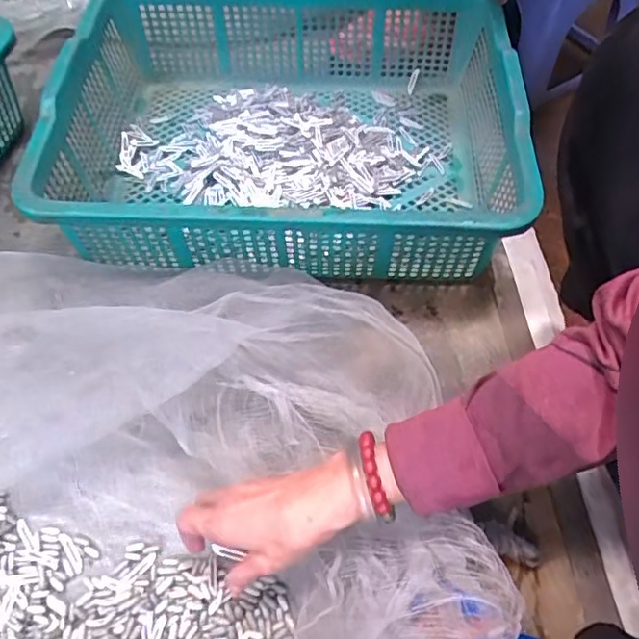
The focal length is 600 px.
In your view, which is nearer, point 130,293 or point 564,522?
point 564,522

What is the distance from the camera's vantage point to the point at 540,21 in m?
0.847

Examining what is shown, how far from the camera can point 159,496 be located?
49.5 centimetres

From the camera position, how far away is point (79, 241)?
59.8 cm

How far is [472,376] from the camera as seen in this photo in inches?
22.28

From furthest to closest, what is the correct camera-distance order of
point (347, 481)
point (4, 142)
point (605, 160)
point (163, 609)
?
point (4, 142)
point (163, 609)
point (347, 481)
point (605, 160)

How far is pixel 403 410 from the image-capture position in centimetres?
51.6

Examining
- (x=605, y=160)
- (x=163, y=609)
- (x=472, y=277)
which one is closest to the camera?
(x=605, y=160)

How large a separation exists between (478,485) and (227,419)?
23.6cm

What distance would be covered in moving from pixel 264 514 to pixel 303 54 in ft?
1.971

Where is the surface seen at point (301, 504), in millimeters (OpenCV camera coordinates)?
(-11, 121, 391)

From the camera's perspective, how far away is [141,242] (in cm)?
58.4

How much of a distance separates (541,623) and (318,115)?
580 mm

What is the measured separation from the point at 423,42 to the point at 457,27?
0.155ft

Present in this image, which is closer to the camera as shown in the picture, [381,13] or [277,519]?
[277,519]

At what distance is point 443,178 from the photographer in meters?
0.709

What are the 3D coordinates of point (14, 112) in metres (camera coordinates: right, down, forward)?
(-0.355, -0.242, 0.709)

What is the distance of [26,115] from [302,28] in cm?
35.6

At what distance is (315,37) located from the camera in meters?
0.766

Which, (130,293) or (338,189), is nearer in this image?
(130,293)

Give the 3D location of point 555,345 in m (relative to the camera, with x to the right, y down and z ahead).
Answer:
(0.147, 0.016, 0.365)

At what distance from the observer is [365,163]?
69.3 centimetres

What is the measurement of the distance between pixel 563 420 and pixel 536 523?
198 millimetres
